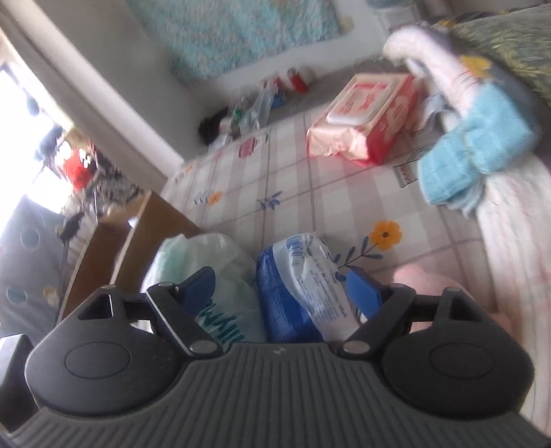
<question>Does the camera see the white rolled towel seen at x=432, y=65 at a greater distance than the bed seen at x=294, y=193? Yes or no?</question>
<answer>No.</answer>
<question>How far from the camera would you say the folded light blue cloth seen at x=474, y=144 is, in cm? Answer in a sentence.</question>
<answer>From where the picture was taken, the folded light blue cloth seen at x=474, y=144 is about 18.5 cm away.</answer>
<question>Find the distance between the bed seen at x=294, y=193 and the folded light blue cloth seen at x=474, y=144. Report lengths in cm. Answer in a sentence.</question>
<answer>The distance separating the bed seen at x=294, y=193 and the folded light blue cloth seen at x=474, y=144 is roughly 28.3 cm.</answer>
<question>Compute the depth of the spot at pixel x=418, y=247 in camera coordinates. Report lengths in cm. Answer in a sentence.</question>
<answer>In this image, the depth of the spot at pixel x=418, y=247 is roughly 25.0 cm.</answer>
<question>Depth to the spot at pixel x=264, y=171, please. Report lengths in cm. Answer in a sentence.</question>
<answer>The camera is separated from the spot at pixel x=264, y=171 by 51.3 cm.</answer>
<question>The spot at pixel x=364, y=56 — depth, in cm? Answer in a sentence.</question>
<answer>From the viewpoint of this photo, the spot at pixel x=364, y=56 is 130.7 cm away.</answer>
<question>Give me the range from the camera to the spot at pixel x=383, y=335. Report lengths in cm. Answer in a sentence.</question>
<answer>The spot at pixel x=383, y=335 lies at roughly 6.2 cm from the camera.</answer>
